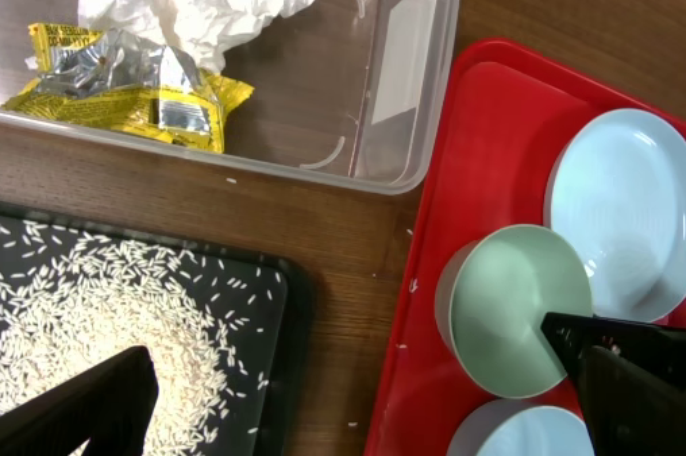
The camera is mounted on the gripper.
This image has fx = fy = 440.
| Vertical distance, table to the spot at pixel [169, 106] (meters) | 0.04 |
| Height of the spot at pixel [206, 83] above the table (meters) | 0.04 |
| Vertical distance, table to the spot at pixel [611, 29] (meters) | 0.00 |
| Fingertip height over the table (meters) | 0.21 |
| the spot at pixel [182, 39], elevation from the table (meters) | 0.05 |
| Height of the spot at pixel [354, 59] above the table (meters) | 0.00 |
